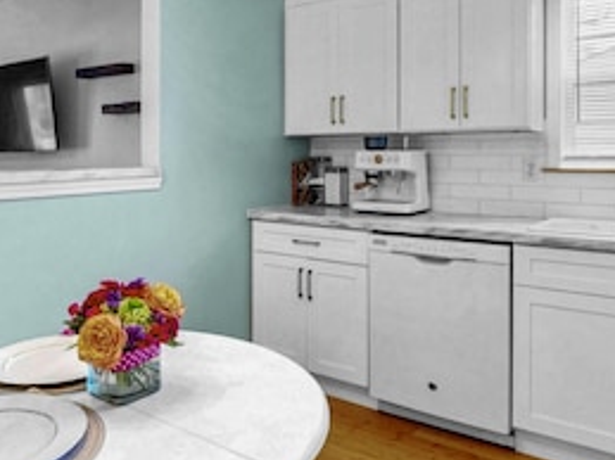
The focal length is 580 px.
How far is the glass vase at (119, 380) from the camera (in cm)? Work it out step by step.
Endpoints: (86, 389), (161, 375)
Actual size ≈ 16.0 cm
Apparent size = sqrt((161 - 86)^2 + (389 - 375)^2) = 76 px
Depth = focal length * actual size / apparent size = 580 * 16.0 / 76 = 122.1 cm
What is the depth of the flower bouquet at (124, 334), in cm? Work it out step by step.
Endpoints: (123, 280), (123, 404)
Actual size ≈ 26.1 cm
Apparent size = 404 - 280 = 124 px
Depth = focal length * actual size / apparent size = 580 * 26.1 / 124 = 122.1 cm
